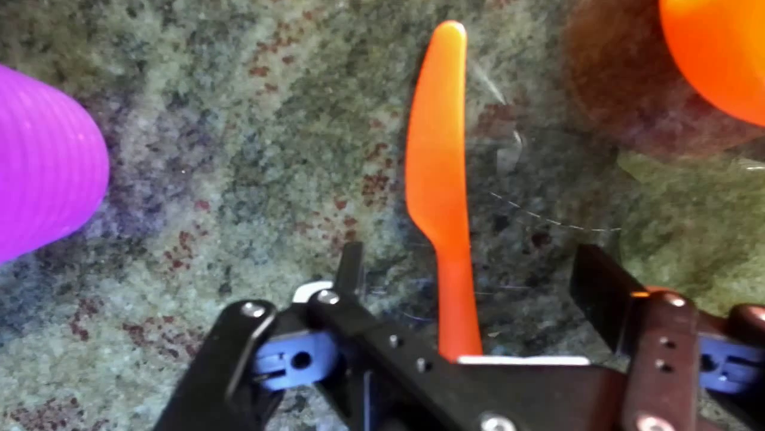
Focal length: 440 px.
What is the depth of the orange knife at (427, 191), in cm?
16.4
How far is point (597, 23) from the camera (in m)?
0.161
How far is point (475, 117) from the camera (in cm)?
16.5
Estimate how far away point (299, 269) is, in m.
0.170
